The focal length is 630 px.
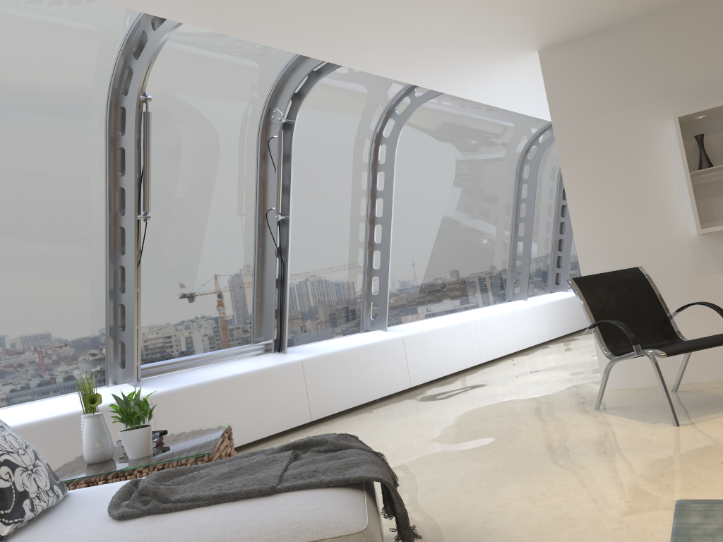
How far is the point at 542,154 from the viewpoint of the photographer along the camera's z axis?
9.40 metres

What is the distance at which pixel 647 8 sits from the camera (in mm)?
4834

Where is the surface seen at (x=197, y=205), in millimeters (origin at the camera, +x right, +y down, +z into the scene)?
(-1411, -562, 5384)

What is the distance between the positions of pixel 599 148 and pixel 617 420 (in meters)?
2.26

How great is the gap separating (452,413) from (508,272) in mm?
4909

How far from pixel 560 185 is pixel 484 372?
4.65 metres

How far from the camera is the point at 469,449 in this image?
12.9 feet

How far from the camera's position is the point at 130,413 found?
3.25m

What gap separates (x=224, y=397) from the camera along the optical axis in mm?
5113

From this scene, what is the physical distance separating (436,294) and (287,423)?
11.2 feet

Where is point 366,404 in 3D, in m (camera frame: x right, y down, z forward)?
(0.05, 1.41, 6.59)

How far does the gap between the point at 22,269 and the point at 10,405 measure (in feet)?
3.18

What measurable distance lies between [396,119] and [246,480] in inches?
210

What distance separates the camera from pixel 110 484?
255 cm

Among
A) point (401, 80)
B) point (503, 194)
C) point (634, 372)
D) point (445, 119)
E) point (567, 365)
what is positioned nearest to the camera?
point (634, 372)

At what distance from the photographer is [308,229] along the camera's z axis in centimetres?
642

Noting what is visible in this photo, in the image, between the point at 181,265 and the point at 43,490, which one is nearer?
the point at 43,490

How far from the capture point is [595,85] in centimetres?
511

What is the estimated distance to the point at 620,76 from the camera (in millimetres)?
5021

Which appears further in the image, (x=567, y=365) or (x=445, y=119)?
(x=445, y=119)

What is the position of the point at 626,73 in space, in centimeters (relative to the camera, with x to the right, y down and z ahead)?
(212, -158, 500)

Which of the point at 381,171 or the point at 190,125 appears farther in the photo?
the point at 381,171

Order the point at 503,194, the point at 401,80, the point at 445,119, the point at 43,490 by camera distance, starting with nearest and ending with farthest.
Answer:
the point at 43,490, the point at 401,80, the point at 445,119, the point at 503,194
